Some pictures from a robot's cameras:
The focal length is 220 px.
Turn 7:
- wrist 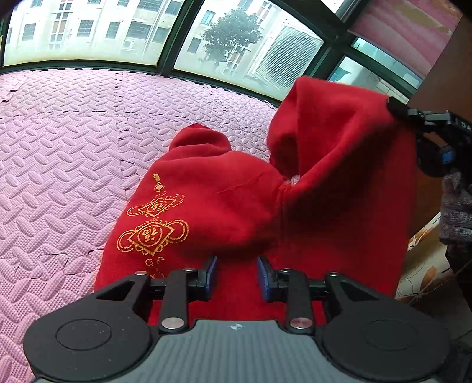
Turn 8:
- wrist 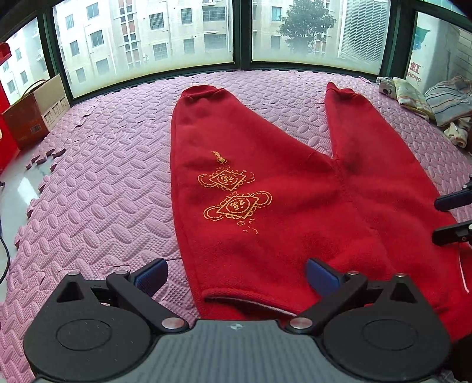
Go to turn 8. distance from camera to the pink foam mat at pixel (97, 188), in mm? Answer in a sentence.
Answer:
It's roughly 241 millimetres from the lens.
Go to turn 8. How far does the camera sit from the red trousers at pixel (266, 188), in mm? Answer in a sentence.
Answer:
It's about 211 millimetres away.
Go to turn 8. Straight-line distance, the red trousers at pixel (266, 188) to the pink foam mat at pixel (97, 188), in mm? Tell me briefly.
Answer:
~210 millimetres
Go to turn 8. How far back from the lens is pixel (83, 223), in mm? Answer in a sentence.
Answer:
I'd say 201 millimetres.
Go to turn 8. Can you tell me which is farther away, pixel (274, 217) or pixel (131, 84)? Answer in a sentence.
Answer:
That's pixel (131, 84).
